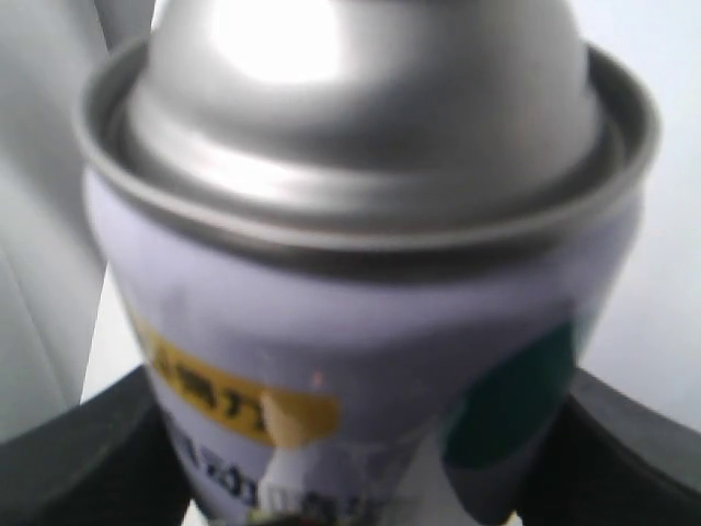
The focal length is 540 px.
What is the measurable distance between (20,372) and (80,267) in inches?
6.49

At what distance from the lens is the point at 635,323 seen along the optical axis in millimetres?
176

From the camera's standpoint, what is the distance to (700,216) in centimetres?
16.1

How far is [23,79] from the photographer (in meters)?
0.593

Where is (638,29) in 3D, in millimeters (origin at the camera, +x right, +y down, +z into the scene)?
(90, -65, 170)

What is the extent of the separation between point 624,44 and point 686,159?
0.042 meters

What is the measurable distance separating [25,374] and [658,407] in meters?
0.787

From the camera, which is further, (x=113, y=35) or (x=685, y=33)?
(x=113, y=35)

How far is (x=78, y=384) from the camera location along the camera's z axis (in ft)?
2.591

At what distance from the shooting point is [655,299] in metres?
0.172

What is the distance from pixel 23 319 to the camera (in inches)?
27.73

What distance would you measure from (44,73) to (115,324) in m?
0.294

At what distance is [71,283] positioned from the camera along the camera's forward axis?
0.720 meters

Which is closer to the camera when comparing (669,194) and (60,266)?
(669,194)

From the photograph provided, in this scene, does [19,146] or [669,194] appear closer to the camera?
[669,194]

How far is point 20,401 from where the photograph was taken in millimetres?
748

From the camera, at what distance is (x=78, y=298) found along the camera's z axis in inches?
28.91

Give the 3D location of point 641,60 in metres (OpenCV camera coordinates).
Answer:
(0.091, -0.056, 0.170)

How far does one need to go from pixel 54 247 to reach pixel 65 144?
0.134 metres

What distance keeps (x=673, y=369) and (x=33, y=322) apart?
75.2cm

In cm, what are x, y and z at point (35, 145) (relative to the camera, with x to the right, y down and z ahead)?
(-36.0, -10.8, 62.7)
